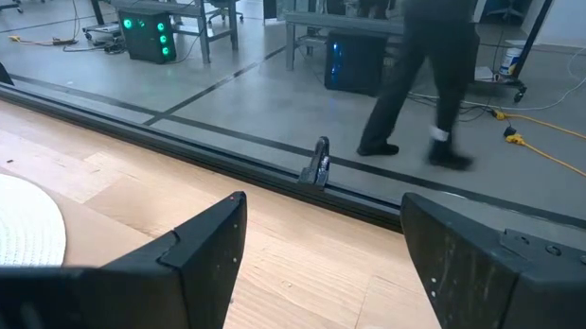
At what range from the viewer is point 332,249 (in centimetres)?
26.2

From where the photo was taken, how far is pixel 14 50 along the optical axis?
3.167 metres

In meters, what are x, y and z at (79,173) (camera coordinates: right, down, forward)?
(-0.232, 0.010, 0.330)

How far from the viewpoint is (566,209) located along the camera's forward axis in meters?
1.494

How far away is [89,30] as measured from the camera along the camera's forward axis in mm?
3367

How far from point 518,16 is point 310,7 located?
2803 millimetres

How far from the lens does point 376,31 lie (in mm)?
2278

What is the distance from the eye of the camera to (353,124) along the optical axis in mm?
2134

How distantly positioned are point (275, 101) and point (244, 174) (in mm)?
2126

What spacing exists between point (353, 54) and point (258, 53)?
1.366 metres

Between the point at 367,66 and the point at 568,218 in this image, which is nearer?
the point at 568,218

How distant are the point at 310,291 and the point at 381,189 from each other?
1.424 meters

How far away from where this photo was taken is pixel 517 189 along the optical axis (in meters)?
1.606

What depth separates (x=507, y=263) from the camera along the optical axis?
0.195 feet

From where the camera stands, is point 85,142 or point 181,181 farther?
point 85,142

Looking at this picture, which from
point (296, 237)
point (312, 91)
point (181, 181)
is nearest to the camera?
point (296, 237)

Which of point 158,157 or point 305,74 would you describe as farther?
point 305,74

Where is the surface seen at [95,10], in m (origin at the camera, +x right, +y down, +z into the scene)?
(-2.404, -1.870, 3.661)

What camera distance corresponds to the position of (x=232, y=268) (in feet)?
0.308

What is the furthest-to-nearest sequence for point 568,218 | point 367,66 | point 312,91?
point 312,91
point 367,66
point 568,218

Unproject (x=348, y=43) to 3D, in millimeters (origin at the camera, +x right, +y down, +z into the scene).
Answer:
(431, -931, 2352)

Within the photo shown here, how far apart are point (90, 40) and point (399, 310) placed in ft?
13.780
